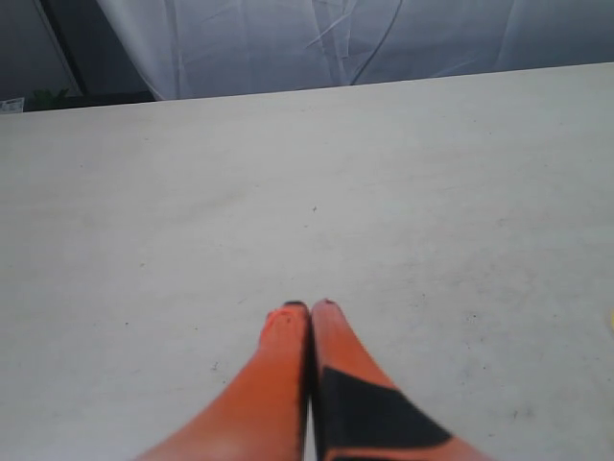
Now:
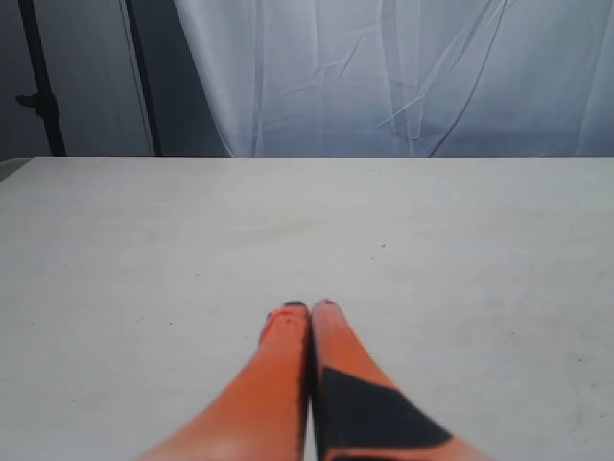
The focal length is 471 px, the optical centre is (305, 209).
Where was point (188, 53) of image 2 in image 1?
out of view
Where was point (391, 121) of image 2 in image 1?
[319, 41]
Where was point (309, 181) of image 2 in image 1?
[240, 129]
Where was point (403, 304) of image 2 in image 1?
[333, 276]
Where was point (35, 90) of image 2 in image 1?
out of view
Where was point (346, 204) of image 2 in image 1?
[278, 158]
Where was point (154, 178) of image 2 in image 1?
[78, 140]
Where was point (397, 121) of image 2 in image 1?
[325, 40]
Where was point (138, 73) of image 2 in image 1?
out of view
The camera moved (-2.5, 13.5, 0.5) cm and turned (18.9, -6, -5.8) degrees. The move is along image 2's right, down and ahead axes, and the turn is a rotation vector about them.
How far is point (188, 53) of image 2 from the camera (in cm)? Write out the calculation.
Match in image 1: out of view, so can't triangulate
Depth by eye ≈ 73.4 cm
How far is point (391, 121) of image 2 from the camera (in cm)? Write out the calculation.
Match in image 1: (319, 41)
Lens distortion: small
With the camera's turn undone = (319, 41) rotated by (-18.9, 6, 5.8) degrees = (375, 207)
Parallax in y = 207 - 121 = 86 px
Pixels from centre = 207 - 209 = -2 px
Depth = (focal length * move down - pixels from centre * move ahead) / parallax = (471 * 13.5 - (-2) * 0.5) / 86 = (6358.5 - (-1)) / 86 = 6359.5 / 86 = 73.9 cm
